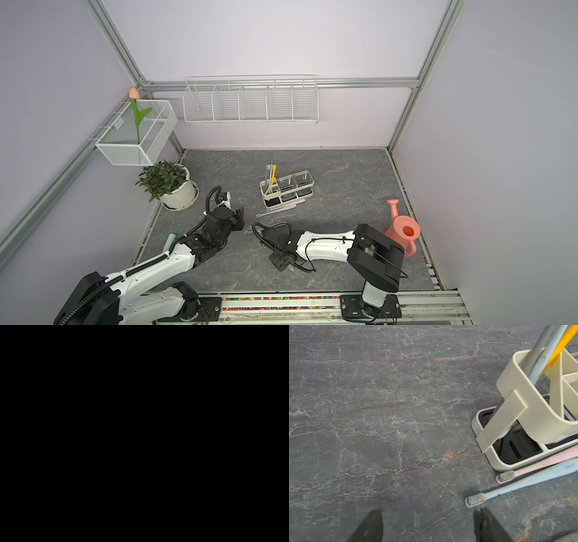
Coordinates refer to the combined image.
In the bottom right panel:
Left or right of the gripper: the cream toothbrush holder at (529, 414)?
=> Right
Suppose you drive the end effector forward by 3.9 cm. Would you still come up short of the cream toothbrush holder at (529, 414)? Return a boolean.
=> True
